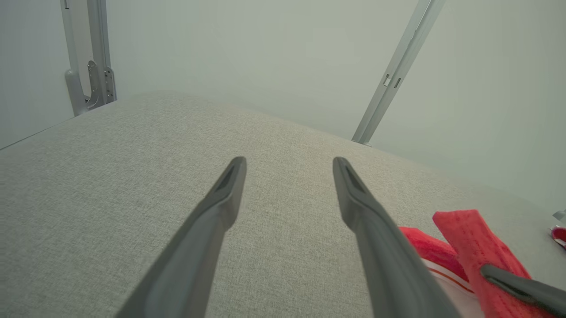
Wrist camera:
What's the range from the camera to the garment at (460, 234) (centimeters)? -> ~17.7 cm
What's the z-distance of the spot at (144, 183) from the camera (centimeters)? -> ~23.9 cm
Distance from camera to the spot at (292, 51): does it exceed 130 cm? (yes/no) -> No
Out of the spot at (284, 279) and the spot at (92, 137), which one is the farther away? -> The spot at (92, 137)
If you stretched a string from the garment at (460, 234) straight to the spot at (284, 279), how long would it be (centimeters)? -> ~15.7 cm
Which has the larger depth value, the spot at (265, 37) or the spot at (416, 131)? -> The spot at (416, 131)
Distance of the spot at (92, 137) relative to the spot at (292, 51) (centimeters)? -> ~60.1 cm
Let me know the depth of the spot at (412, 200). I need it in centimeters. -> ~34.1 cm
